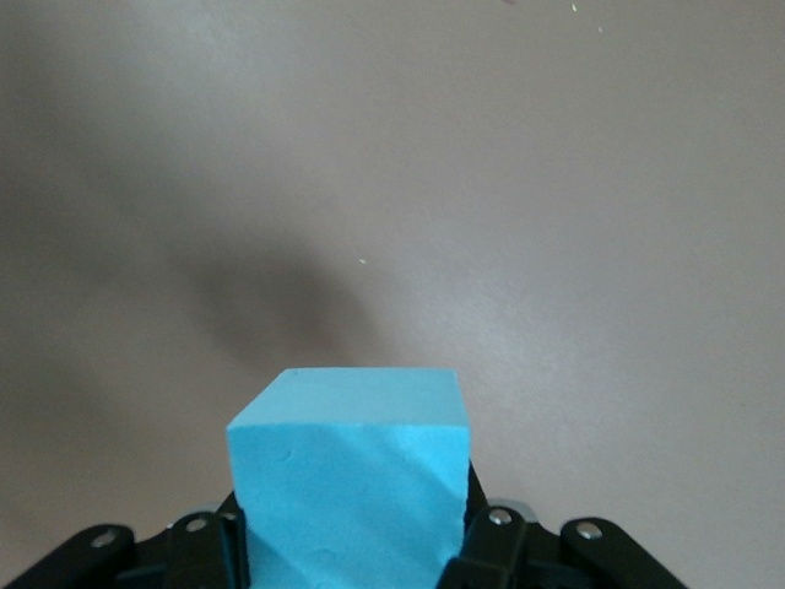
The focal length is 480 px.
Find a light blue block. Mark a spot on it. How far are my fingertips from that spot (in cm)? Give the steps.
Where the fingertips would meet: at (364, 469), depth ≈ 16.4 cm
Light blue block: at (350, 457), depth ≈ 11.3 cm
Forward = object depth - fingertip depth = 11.3 - 16.4 = -5.1 cm
Right of the fingertips ≈ 0.0 cm
Down from the fingertips ≈ -2.1 cm
Straight-line distance = sqrt(forward^2 + right^2 + down^2) = sqrt((-5.1)^2 + 0.0^2 + (-2.1)^2) = 5.5 cm
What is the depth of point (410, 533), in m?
0.114
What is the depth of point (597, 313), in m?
0.325
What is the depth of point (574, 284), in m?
0.324
